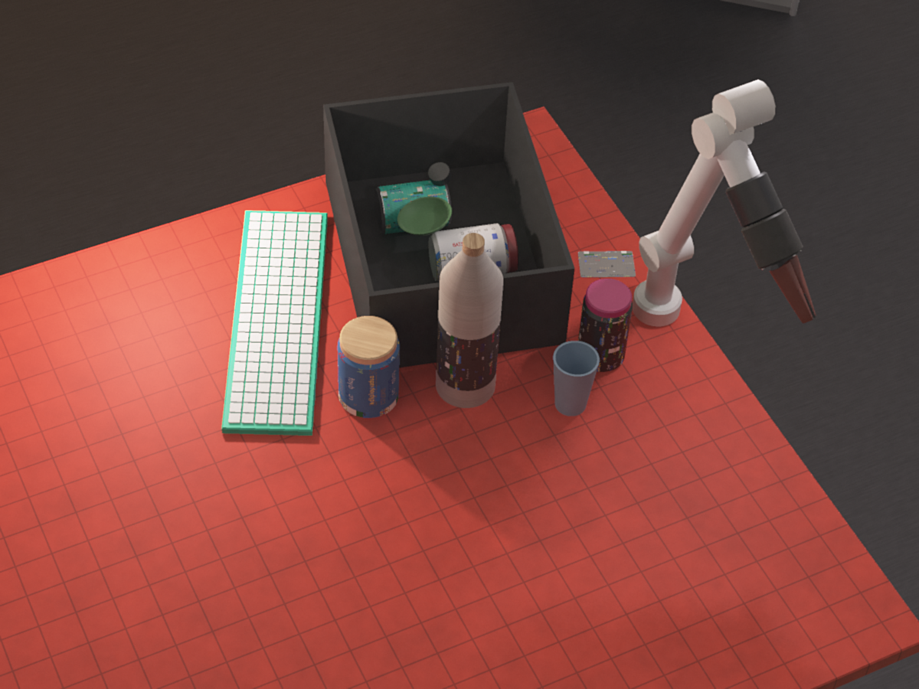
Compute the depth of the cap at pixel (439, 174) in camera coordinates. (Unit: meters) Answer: About 2.98 metres.
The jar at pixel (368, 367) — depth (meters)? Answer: Its depth is about 2.70 metres.
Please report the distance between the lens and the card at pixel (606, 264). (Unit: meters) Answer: Somewhere near 3.00 metres.
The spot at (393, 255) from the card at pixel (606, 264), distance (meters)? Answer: Approximately 0.33 metres.
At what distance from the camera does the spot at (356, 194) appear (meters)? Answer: Approximately 3.08 metres.
